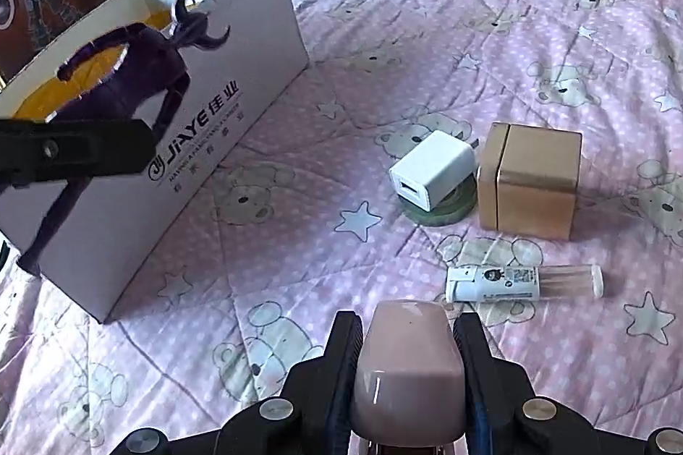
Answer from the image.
Operator: Which thirds line would the gold tin at pixel (527, 179) have to cross the centre of the frame to reach: right or left?
Robot: left
Operator: Reading the photo row by row from the bottom, which of the pink stapler at pixel (410, 371) or the white charger at pixel (432, 172) would you reach first?
Robot: the pink stapler
Operator: If a lamp at the camera lit two equally pale objects, which would get more light, the white charger at pixel (432, 172) or the pink stapler at pixel (410, 371)?
Robot: the pink stapler
